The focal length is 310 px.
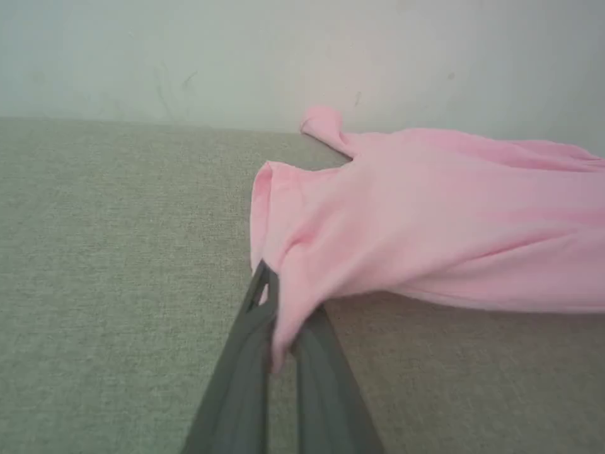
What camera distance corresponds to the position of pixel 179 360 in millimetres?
129

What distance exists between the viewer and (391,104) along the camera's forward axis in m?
0.453

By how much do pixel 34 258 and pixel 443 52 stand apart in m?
0.484

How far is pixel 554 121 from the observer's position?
51.8 cm

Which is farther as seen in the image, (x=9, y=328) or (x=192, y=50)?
(x=192, y=50)

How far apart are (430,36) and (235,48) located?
0.816ft

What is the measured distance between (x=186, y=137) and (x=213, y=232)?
0.416 feet

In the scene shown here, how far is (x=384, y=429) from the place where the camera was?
12.3cm

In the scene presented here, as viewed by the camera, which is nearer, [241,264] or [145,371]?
[145,371]

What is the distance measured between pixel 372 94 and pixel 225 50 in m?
0.208

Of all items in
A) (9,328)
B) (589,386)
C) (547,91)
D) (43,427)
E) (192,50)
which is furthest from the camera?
(547,91)

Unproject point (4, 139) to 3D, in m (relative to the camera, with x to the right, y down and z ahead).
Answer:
(-0.241, -0.071, 0.233)

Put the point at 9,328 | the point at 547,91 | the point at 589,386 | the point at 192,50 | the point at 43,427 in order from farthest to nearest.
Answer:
the point at 547,91 → the point at 192,50 → the point at 589,386 → the point at 9,328 → the point at 43,427

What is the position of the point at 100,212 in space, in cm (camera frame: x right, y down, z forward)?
(-12.3, -0.9, 18.3)

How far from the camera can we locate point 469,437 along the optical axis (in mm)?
127

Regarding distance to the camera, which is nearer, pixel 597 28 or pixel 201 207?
pixel 201 207

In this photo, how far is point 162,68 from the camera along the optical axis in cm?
37.2

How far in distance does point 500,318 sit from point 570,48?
48.4cm

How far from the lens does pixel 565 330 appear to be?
17.2 cm

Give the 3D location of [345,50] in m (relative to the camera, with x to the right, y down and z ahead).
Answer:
(0.055, -0.225, 0.389)

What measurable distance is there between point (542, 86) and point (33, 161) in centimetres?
63.9

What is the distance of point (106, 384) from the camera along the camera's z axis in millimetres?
118

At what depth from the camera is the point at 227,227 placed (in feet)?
0.618
